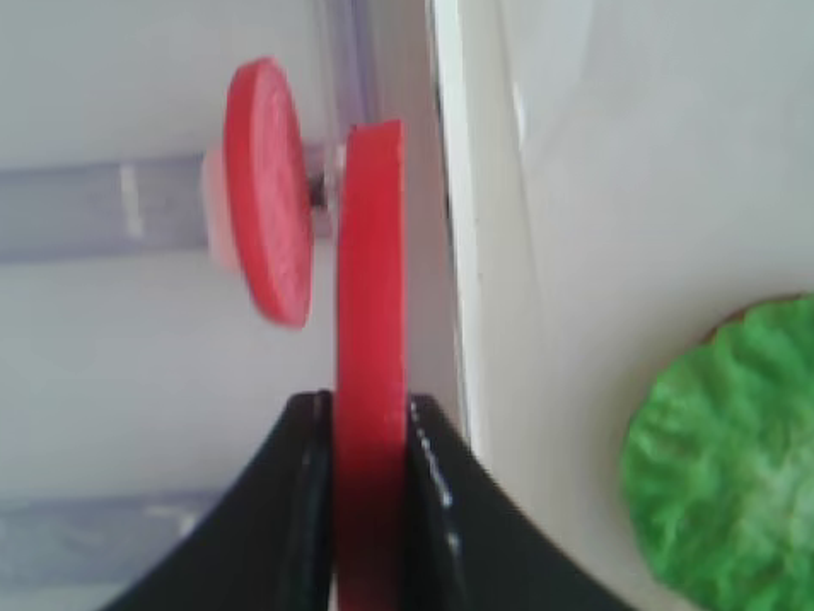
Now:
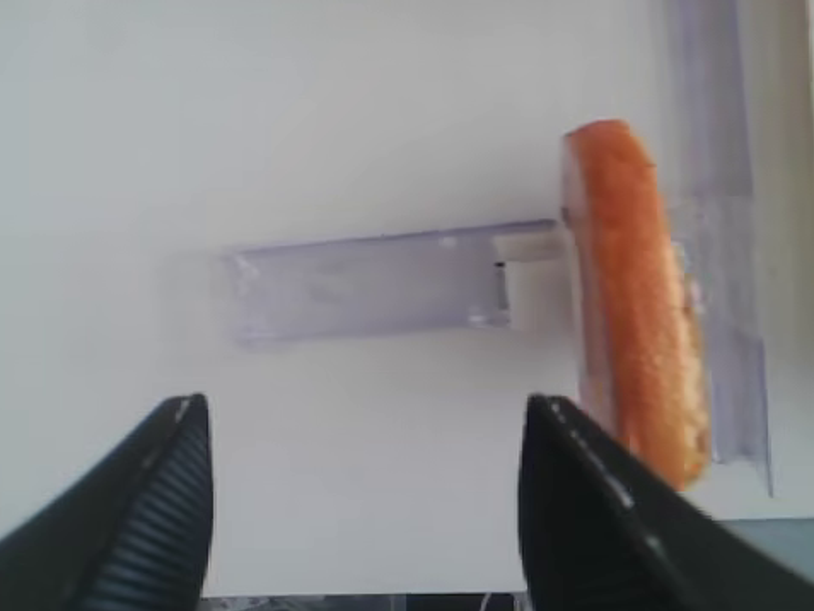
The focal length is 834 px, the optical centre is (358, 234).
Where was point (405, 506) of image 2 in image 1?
out of view
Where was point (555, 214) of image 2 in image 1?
hidden
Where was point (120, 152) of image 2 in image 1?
out of view
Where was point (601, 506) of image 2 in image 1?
on the gripper
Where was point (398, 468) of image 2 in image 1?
out of view
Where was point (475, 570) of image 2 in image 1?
out of view
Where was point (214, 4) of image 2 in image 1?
out of view
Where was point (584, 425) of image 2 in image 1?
on the gripper
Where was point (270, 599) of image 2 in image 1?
out of view
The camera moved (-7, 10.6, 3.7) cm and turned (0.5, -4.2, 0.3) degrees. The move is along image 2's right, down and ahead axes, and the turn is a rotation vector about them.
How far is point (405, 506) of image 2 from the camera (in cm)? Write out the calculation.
In image 1: out of view, so can't triangulate
Depth ≈ 29.2 cm
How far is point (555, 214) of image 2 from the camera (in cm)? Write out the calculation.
In image 1: hidden, so can't triangulate
Depth ≈ 26.9 cm
